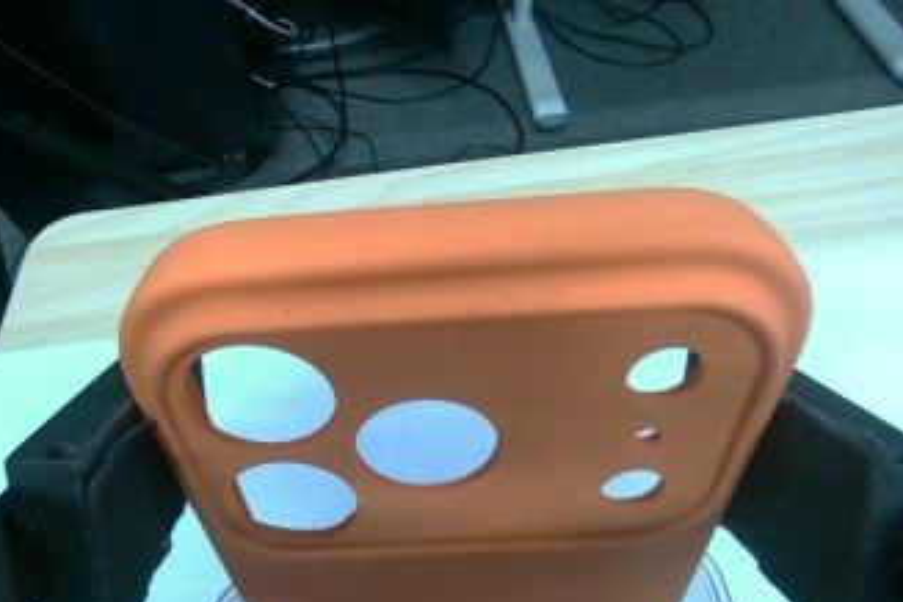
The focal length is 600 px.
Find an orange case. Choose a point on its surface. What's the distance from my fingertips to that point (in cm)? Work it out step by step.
Where the fingertips would meet: pixel (440, 371), depth: about 11.4 cm
Orange case: pixel (492, 305), depth: about 5.9 cm
Forward = object depth - fingertip depth = 5.9 - 11.4 = -5.5 cm
Right of the fingertips: about 0.1 cm
Down from the fingertips: about -1.0 cm
Distance = sqrt(forward^2 + right^2 + down^2) = sqrt((-5.5)^2 + 0.1^2 + (-1.0)^2) = 5.6 cm
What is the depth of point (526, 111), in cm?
132.4
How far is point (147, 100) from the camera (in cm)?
110.2
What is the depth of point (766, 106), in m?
1.246
